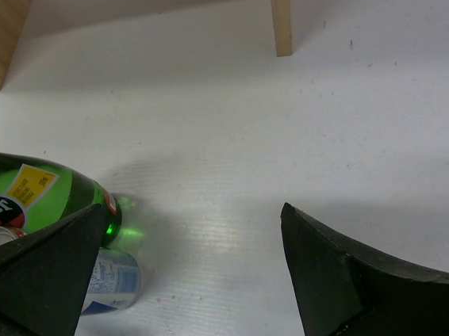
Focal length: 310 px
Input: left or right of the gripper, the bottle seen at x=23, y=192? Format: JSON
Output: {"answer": "left"}
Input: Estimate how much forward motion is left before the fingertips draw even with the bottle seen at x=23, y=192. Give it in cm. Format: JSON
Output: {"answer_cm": 3.7}
